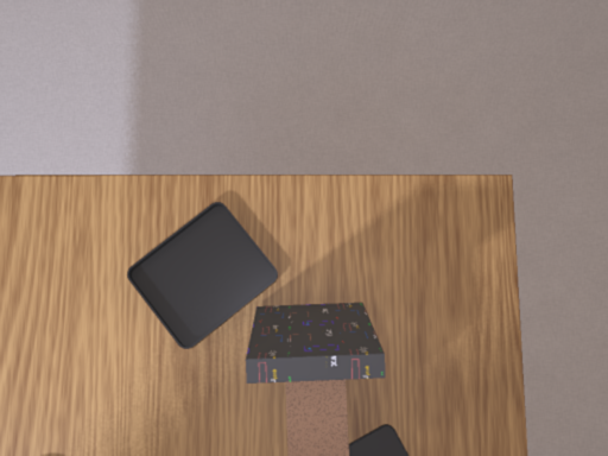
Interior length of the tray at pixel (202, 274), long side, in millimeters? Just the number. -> 129
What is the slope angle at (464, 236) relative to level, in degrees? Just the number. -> 0
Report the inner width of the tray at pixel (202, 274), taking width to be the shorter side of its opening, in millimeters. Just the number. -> 108
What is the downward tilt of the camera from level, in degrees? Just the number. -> 81
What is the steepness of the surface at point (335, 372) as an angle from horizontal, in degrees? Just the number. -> 17
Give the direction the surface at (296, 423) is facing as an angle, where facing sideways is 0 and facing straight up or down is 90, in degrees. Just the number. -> 90
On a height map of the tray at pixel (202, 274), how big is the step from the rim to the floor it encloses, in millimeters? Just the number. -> 13
